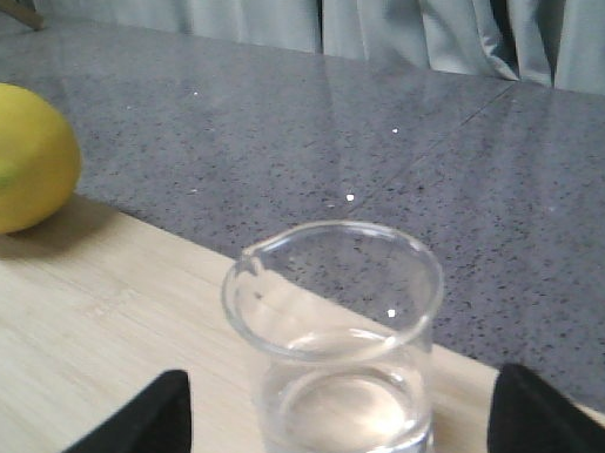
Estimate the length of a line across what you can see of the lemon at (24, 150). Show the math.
Actual span ≈ 5.8 cm
Opposite edges: (24, 88), (24, 228)
Span in the image = 228 - 88 = 140 px
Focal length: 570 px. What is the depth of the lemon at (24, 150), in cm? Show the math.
Depth = focal length · actual span / span in the image = 570 · 5.8 / 140 = 23.6 cm
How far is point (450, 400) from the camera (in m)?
0.17
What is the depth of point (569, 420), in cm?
9.1
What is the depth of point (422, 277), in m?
0.14
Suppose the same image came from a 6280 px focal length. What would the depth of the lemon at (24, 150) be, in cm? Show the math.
Depth = focal length · actual span / span in the image = 6280 · 5.8 / 140 = 260.2 cm
